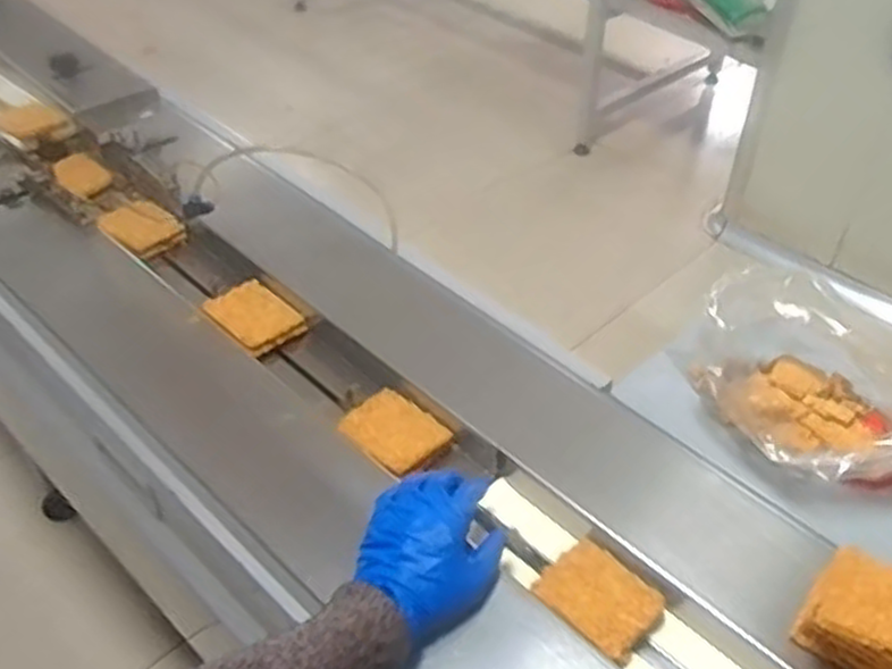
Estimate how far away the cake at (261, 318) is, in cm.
89.2
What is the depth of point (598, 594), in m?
0.66
